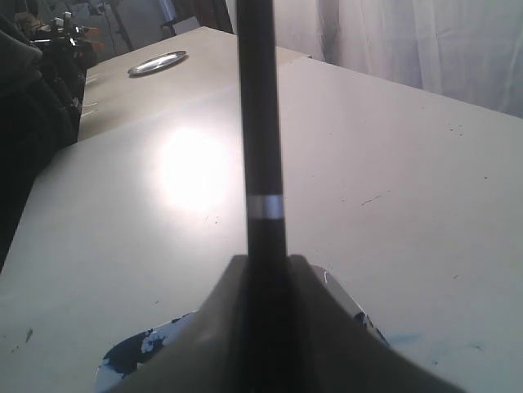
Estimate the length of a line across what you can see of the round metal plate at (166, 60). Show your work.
Actual size ~ 23.9 cm
Edges: (129, 74), (186, 53)
Size in pixels = sqrt((186 - 129)**2 + (74 - 53)**2) = 61 px
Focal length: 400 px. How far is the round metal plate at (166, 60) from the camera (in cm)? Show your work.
Depth = focal length * actual size / size in pixels = 400 * 23.9 / 61 = 156.7 cm
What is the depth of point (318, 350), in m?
0.074
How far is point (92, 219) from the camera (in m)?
0.653
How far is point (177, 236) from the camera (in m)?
0.543
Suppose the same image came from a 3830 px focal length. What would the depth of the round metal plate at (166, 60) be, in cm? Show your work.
Depth = focal length * actual size / size in pixels = 3830 * 23.9 / 61 = 1500.6 cm
